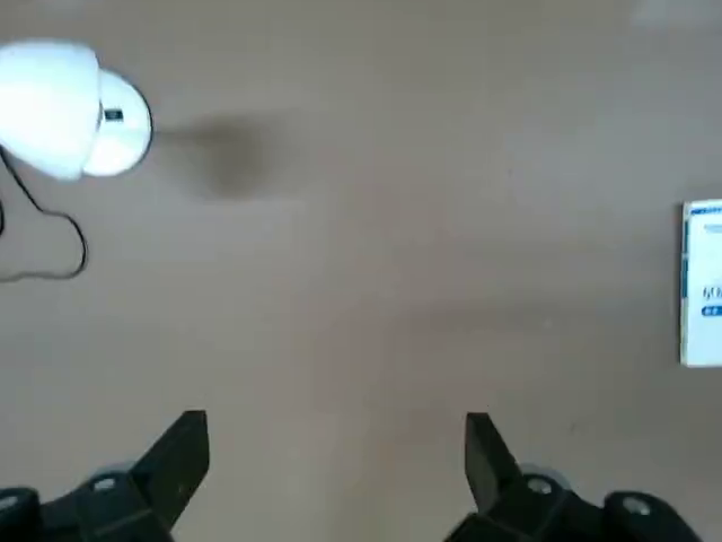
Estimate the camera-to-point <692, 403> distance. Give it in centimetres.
about 65.9 cm
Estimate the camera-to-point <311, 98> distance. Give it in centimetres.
about 60.0 cm
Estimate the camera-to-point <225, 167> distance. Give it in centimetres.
about 61.3 cm
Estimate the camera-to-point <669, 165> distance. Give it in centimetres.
about 61.1 cm
